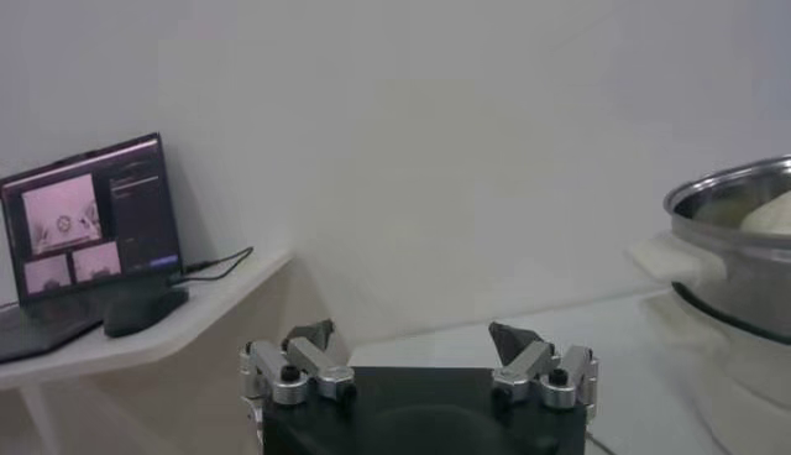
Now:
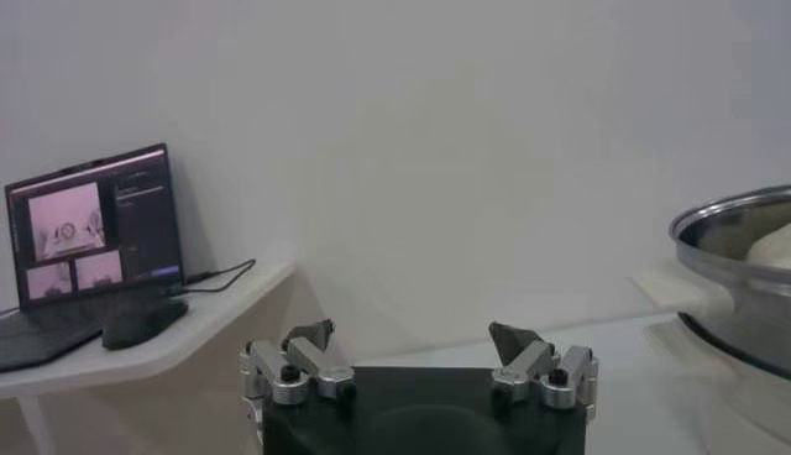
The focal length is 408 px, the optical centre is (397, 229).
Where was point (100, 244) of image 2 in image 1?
[96, 236]
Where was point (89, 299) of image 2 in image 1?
[88, 291]
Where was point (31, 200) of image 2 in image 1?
[25, 194]
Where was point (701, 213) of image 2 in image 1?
[696, 186]
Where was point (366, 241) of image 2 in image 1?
[363, 226]
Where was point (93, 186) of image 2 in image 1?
[87, 177]
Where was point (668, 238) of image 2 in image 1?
[663, 210]
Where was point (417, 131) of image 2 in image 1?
[411, 114]
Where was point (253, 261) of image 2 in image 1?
[251, 249]
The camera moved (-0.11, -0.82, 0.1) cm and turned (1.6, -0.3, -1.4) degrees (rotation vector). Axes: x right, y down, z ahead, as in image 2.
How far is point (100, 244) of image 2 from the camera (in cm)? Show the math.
Same point in image 1: (96, 236)
Lens distortion: small
With the camera's turn undone = (96, 236) rotated by (-1.6, 0.3, 1.4) degrees = (99, 240)
Parallax in y = 240 - 244 = -4 px, too small to triangulate
Depth ≈ 73.5 cm
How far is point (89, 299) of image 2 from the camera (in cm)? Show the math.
Same point in image 1: (88, 291)
Lens distortion: small
With the camera's turn undone = (88, 291) rotated by (-1.6, 0.3, 1.4) degrees = (88, 295)
Parallax in y = 295 - 299 = -4 px, too small to triangulate
Depth ≈ 72.9 cm
